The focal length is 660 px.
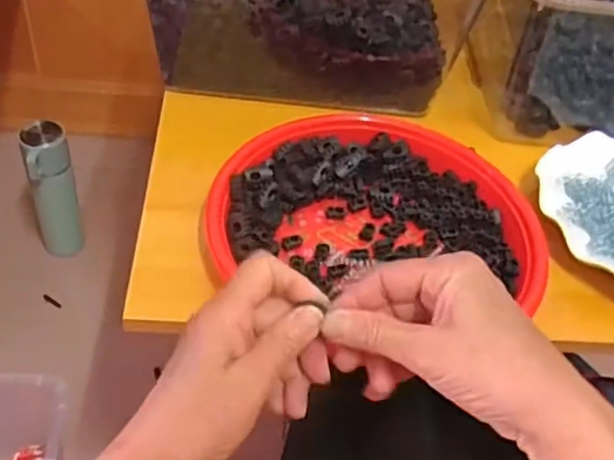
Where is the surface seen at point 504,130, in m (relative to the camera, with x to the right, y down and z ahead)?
(0.180, -0.091, 0.616)

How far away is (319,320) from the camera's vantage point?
349 millimetres

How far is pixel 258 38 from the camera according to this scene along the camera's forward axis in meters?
0.564

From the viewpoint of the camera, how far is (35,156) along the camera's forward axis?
3.090ft

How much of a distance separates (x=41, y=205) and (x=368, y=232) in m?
0.725

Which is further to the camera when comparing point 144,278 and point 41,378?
point 41,378

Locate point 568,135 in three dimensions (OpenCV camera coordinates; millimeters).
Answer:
(241, -87, 624)

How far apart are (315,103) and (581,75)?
261mm

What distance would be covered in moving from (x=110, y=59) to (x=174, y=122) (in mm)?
657

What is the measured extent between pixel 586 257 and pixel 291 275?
26.0cm

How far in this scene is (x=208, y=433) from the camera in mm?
304

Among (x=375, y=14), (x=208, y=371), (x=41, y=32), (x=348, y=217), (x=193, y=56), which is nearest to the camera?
(x=208, y=371)

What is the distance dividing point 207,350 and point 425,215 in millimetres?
255

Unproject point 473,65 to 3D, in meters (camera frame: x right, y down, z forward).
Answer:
(0.170, -0.169, 0.688)

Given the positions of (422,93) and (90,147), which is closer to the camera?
(422,93)

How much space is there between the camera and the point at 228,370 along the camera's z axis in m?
0.316

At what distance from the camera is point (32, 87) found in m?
1.197

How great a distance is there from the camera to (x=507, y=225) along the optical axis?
51.7 centimetres

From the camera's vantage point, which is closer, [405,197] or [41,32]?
[405,197]

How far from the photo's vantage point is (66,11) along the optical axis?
3.619ft

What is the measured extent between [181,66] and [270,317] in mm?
311

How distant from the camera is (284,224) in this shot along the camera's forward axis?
50.3cm

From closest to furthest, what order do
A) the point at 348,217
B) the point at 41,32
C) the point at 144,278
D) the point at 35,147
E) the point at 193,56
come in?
the point at 144,278 < the point at 348,217 < the point at 193,56 < the point at 35,147 < the point at 41,32
